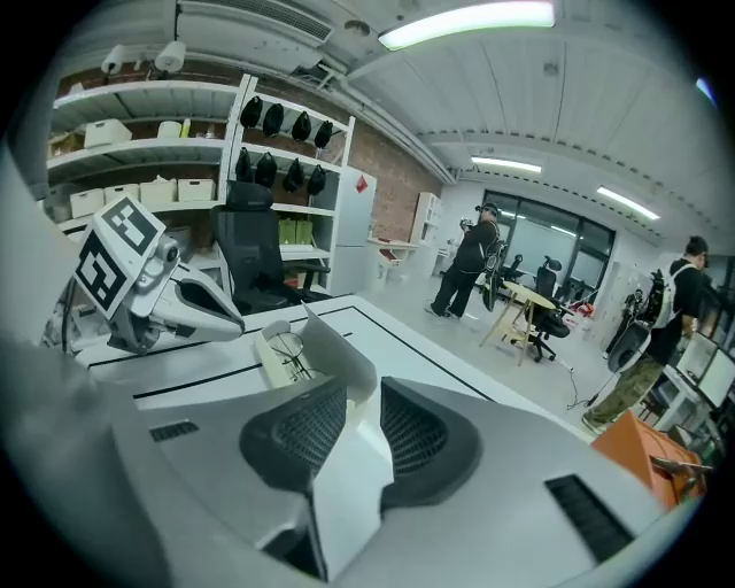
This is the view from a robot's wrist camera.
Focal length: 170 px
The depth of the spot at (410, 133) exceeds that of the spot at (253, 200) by 1.32 metres.
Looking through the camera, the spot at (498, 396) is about 0.20 metres away.
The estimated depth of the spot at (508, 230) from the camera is 3.55 metres.
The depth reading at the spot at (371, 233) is 2.86 metres.
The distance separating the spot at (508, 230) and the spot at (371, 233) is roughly 3.62 metres.
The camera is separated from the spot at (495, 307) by 3.02 metres.
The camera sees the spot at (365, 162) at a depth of 2.33 metres.
